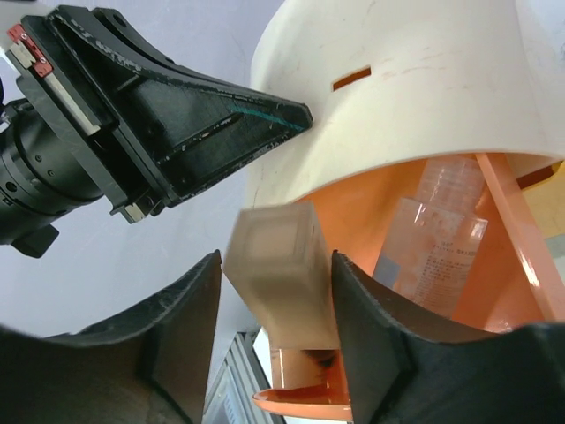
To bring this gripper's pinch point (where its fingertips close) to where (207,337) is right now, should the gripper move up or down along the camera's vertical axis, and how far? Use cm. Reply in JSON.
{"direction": "down", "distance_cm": 2.2}

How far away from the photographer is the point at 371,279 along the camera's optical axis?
0.366 feet

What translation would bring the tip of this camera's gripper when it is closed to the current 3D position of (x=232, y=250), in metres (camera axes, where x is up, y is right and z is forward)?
(0.006, -0.017, -0.011)

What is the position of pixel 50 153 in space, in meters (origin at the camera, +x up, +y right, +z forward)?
(0.030, -0.117, 0.174)

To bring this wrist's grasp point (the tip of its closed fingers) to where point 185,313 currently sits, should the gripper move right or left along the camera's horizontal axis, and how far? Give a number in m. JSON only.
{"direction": "left", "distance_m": 0.024}

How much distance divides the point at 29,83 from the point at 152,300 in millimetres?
121

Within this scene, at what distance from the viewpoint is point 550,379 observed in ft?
0.114

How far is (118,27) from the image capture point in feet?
0.569

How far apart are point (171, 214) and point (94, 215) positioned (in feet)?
0.364

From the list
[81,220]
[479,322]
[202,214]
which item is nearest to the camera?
[479,322]

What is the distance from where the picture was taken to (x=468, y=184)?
15.1 centimetres

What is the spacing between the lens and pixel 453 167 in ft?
0.495

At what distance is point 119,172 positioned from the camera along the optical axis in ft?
0.561

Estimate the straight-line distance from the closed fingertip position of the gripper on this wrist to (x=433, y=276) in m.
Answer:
0.070

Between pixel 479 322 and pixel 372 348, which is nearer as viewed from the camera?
pixel 372 348

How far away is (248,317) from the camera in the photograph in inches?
28.72

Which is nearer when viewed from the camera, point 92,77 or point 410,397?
point 410,397

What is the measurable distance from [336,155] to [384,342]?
10.7cm

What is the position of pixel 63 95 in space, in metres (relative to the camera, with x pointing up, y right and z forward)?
(0.052, -0.097, 0.152)

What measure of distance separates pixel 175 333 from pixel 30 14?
149 millimetres

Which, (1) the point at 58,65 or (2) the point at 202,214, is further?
(2) the point at 202,214

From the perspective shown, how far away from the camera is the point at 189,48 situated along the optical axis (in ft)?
1.509

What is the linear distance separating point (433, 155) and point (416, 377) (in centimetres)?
10.9

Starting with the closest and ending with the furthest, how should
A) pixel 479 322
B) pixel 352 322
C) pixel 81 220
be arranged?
pixel 352 322 < pixel 479 322 < pixel 81 220

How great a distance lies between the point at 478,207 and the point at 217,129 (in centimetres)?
13.0

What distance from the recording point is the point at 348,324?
0.117m

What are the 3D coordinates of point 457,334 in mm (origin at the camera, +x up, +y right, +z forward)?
(-23, 34, 66)
